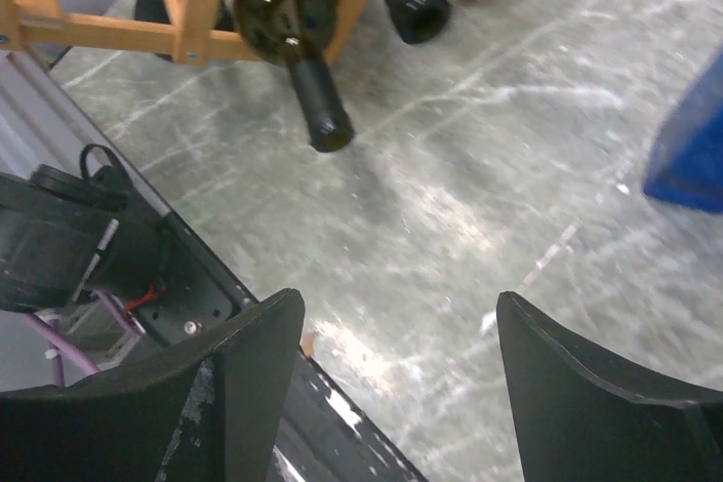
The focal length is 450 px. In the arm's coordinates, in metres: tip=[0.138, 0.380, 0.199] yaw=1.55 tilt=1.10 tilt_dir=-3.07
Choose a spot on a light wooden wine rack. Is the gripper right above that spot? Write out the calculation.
Light wooden wine rack: pixel (14, 23)
Where the gripper would land: (456, 323)
Offset right in the picture ~ -0.235 m
Offset up in the picture ~ 0.166 m
Picture right, in the arm's axes = (cos(yaw), sin(yaw)) = (cos(1.55), sin(1.55)) = (0.021, 1.000)
Picture up, in the arm's axes = (-sin(yaw), cos(yaw)) = (-1.000, 0.021)
Move = offset right * picture right + offset up * picture up = -0.235 * (0.021, 1.000) + 0.166 * (-1.000, 0.021) = (-0.171, -0.232) m
New position = tip + move = (0.138, 0.380) + (-0.171, -0.232) = (-0.033, 0.148) m
Distance to move = sqrt((-0.171)**2 + (-0.232)**2) = 0.288 m
Lined up (within 0.02 m)? 0.288 >= 0.02, so no
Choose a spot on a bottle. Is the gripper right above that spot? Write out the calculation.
Bottle: pixel (283, 26)
Where the gripper would land: (456, 323)
Offset right in the picture ~ -0.103 m
Offset up in the picture ~ 0.197 m
Picture right, in the arm's axes = (cos(yaw), sin(yaw)) = (cos(1.55), sin(1.55)) = (0.021, 1.000)
Picture up, in the arm's axes = (-sin(yaw), cos(yaw)) = (-1.000, 0.021)
Move = offset right * picture right + offset up * picture up = -0.103 * (0.021, 1.000) + 0.197 * (-1.000, 0.021) = (-0.199, -0.099) m
New position = tip + move = (0.138, 0.380) + (-0.199, -0.099) = (-0.061, 0.281) m
Distance to move = sqrt((-0.199)**2 + (-0.099)**2) = 0.222 m
Lined up (within 0.02 m)? 0.222 >= 0.02, so no
